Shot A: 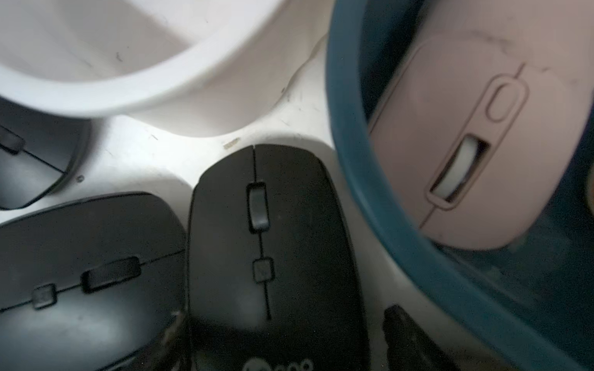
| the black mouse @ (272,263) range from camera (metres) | 0.082 |
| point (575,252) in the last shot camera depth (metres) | 0.101 |
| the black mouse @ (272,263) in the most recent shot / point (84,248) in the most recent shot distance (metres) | 0.067 |
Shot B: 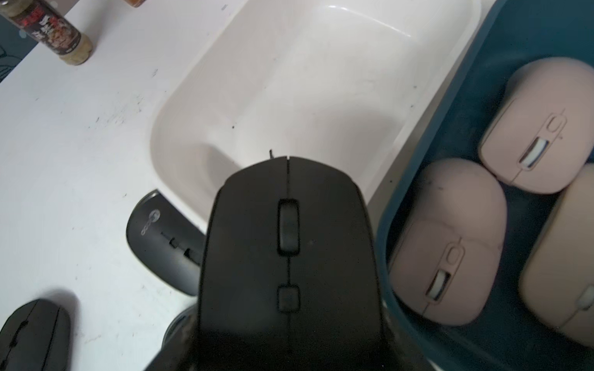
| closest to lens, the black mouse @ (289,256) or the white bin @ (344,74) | black mouse |
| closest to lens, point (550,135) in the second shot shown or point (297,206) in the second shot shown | point (297,206) in the second shot shown |
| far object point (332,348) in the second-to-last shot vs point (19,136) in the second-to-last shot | point (19,136) in the second-to-last shot |
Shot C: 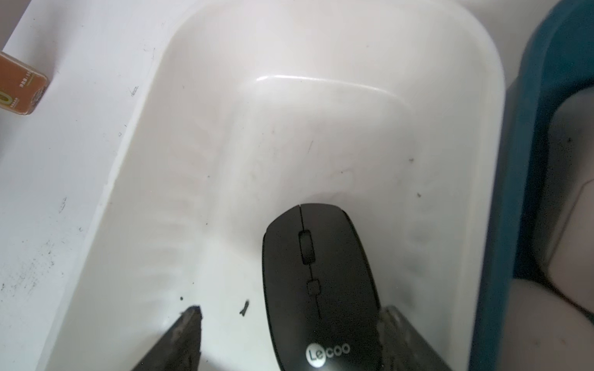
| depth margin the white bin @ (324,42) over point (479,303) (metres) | 0.072 |
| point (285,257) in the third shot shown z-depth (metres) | 0.144 |
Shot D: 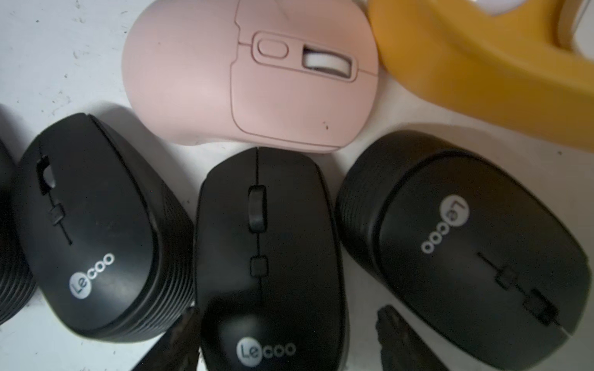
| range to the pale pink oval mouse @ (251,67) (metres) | 0.086 |
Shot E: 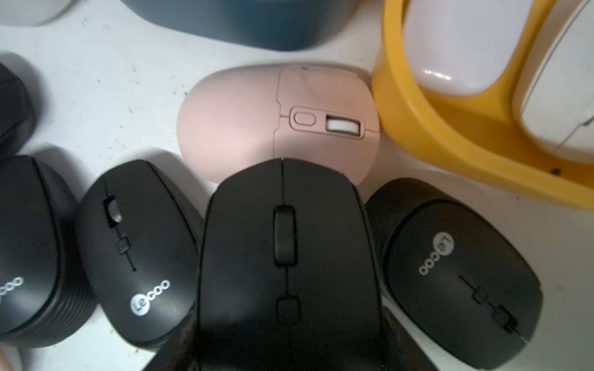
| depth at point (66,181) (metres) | 0.152 |
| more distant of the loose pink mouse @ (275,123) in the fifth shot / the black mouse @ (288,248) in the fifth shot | loose pink mouse |
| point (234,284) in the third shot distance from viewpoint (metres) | 0.170 |
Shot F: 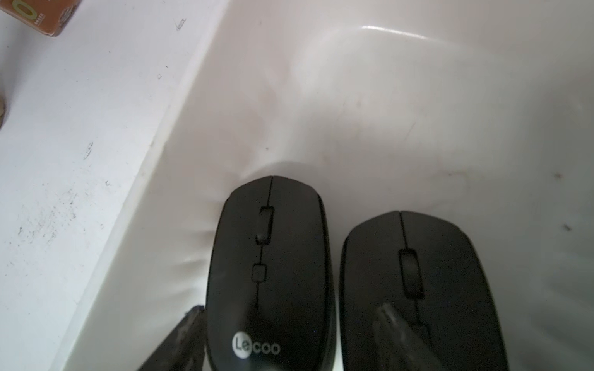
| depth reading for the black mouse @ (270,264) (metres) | 0.116 |
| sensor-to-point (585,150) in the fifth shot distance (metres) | 0.131 |
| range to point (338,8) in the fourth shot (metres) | 0.093 |
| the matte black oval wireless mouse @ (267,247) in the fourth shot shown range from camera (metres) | 0.096 |
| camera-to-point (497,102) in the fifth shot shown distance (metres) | 0.147 |
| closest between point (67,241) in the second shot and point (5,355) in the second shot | point (5,355) in the second shot |
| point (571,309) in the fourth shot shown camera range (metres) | 0.097 |
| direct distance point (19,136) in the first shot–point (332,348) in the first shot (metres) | 0.138 |
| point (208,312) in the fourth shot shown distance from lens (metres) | 0.096 |
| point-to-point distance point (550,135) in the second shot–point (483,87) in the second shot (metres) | 0.064 |
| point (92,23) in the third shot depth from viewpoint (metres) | 0.250 |
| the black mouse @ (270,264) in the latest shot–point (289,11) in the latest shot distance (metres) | 0.107 |
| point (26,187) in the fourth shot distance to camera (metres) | 0.104 |
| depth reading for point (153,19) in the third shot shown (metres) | 0.233 |
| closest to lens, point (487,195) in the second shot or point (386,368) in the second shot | point (386,368) in the second shot |
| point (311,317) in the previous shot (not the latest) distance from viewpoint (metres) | 0.075 |
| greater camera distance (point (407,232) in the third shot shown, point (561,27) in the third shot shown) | point (407,232) in the third shot shown |
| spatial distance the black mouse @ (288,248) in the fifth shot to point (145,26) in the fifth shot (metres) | 0.161 |
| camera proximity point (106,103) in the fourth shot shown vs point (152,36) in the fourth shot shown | point (152,36) in the fourth shot shown |
